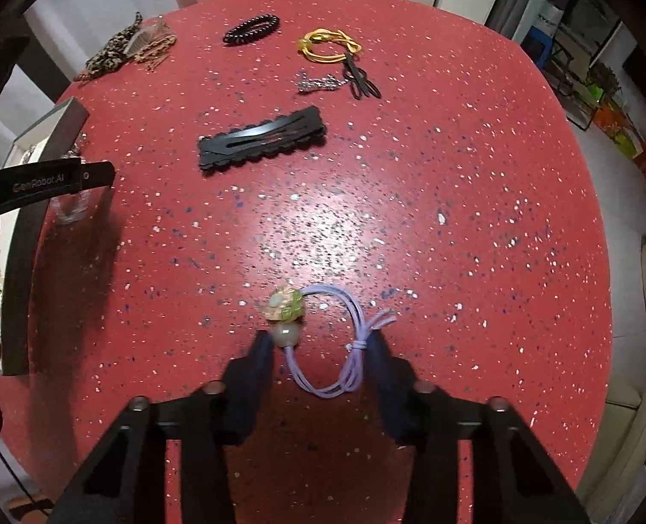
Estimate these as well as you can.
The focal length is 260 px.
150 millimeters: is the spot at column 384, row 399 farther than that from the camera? nope
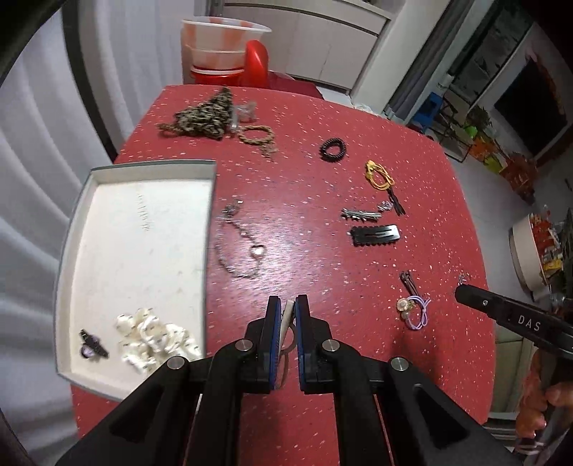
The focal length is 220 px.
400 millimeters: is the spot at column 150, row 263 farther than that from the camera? nope
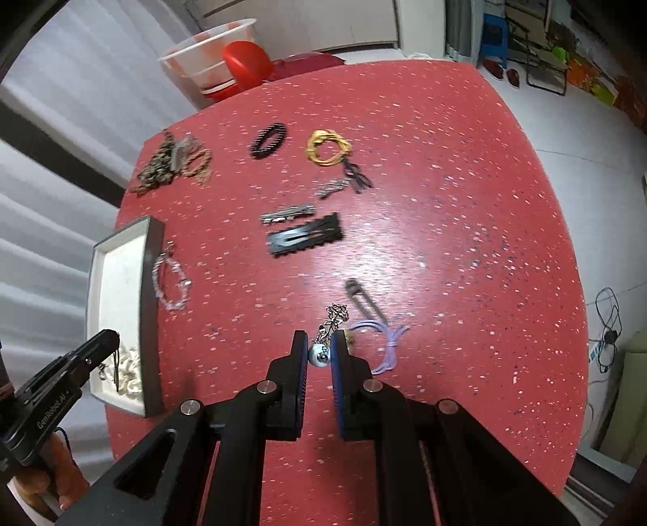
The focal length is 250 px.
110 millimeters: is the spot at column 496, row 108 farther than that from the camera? yep
